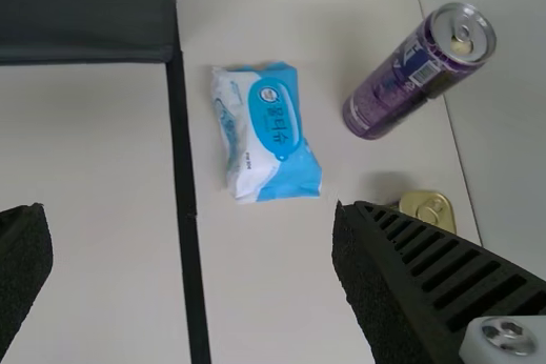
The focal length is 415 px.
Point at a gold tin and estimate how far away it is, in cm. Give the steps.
Pixel: (427, 209)
Edge pixels: (402, 194), (453, 216)
Size in pixels = √((453 − 402)² + (216 − 194)²) = 56 px
True size ≈ 5.4 cm
Distance from the camera = focal length × true size ÷ size in pixels = 415 × 5.4 ÷ 56 = 40.0 cm
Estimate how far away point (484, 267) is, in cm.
8.0
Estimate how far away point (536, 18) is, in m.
0.374
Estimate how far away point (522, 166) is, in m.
0.397
